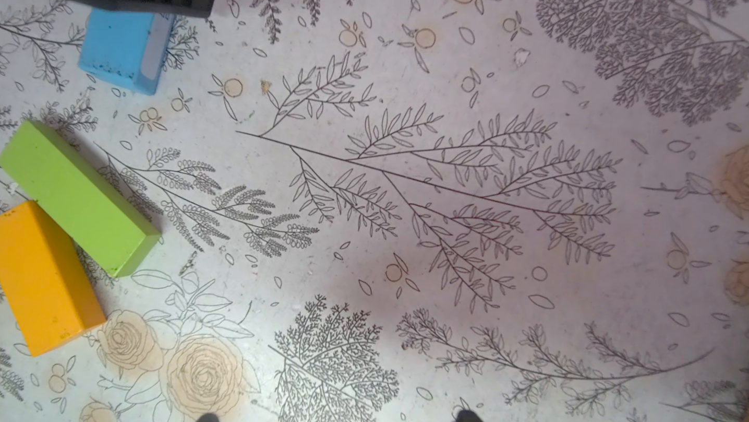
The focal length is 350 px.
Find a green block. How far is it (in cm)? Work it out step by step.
Pixel: (55, 175)
Edges: (14, 135), (141, 260)
Apparent size = √((141 - 14)² + (260 - 135)²) = 178 px
True size ≈ 7.7 cm
Depth = focal length × true size / apparent size = 350 × 7.7 / 178 = 15.1 cm
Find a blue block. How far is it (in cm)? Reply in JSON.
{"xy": [124, 47], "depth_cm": 15.0}
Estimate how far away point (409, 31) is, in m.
0.155
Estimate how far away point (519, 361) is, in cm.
15.4
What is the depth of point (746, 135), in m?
0.144
